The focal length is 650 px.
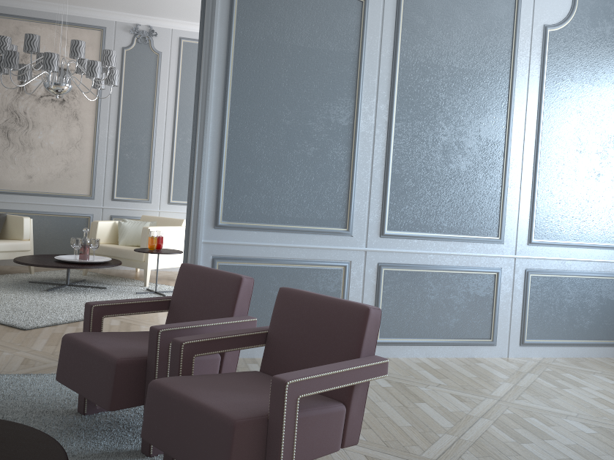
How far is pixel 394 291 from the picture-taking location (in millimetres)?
3998

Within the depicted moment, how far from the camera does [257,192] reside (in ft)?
12.3

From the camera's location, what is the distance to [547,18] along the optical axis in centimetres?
412

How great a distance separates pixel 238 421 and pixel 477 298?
106 inches

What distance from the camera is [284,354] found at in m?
2.31

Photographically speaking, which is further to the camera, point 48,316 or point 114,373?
point 48,316

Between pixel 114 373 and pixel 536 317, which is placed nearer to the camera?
pixel 114 373

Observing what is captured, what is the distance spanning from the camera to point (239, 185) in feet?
12.2

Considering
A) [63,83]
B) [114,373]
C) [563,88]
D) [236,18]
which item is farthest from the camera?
[63,83]

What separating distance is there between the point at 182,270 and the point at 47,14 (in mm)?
5031

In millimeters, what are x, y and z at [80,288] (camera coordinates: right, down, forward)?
(-1945, 501, 5699)

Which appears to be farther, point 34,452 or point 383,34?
point 383,34

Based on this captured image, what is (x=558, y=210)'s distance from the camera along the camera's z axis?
4.23m

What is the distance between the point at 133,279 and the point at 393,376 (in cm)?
356

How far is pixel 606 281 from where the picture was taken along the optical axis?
4.36m

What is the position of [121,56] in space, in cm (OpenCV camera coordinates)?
(-199, -186, 696)

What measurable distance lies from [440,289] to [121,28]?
15.6 feet

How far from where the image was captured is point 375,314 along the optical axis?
213cm

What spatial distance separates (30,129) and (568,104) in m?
5.29

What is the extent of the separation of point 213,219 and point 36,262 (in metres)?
2.52

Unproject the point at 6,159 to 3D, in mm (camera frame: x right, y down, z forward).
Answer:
(-3095, -727, 6779)

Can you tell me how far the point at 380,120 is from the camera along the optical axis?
3897 mm

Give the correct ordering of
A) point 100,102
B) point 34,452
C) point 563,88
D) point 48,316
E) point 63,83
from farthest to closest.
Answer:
point 100,102 > point 63,83 > point 48,316 > point 563,88 > point 34,452
